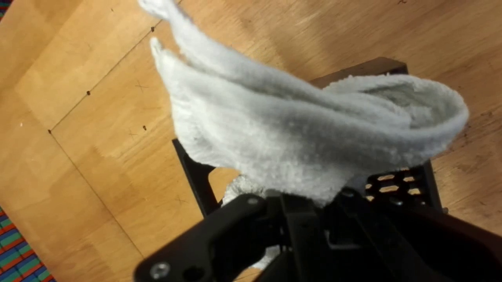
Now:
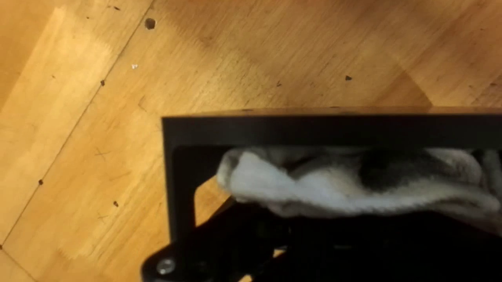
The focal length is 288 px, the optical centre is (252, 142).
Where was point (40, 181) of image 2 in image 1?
[88, 92]
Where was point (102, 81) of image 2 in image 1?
[152, 27]
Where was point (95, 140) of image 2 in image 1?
[137, 74]
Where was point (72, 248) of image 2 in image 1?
[105, 149]
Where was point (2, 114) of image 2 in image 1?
[65, 28]
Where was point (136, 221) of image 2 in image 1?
[157, 145]
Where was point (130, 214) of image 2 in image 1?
[154, 138]
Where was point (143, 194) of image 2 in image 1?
[167, 127]
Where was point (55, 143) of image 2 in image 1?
[104, 66]
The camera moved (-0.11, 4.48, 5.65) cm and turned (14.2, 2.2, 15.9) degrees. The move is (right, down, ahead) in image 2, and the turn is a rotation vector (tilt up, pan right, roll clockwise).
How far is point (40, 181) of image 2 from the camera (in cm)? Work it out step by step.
Same point in image 1: (88, 92)
Lens distortion: small
With the camera's turn undone = (88, 92) rotated by (-14.2, -2.2, -15.9) degrees = (74, 213)
Parallax in x = 74 - 40 = 34 px
Pixels from centre = 74 - 252 = -178 px
Depth = (focal length * move right - pixels from centre * move ahead) / parallax = (288 * (-0.11) - (-178) * 5.65) / 34 = (-31.68 - (-1005.7)) / 34 = 974.02 / 34 = 28.6 cm
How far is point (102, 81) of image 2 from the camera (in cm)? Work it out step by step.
Same point in image 1: (152, 27)
Lens distortion: small
With the camera's turn undone = (152, 27) rotated by (-14.2, -2.2, -15.9) degrees = (128, 133)
Parallax in y = 133 - 81 = 52 px
Pixels from centre = 133 - 142 = -9 px
Depth = (focal length * move down - pixels from centre * move ahead) / parallax = (288 * 4.48 - (-9) * 5.65) / 52 = (1290.24 - (-50.85)) / 52 = 1341.09 / 52 = 25.8 cm
